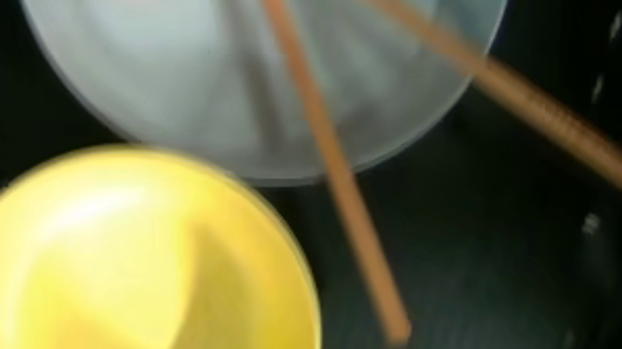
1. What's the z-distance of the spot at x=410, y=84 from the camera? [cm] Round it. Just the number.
27
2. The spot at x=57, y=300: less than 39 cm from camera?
yes
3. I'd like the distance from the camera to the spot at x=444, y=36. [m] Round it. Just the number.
0.25
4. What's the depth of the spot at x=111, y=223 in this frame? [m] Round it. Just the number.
0.24
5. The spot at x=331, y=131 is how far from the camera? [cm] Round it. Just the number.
24
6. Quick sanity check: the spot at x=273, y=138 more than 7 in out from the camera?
yes
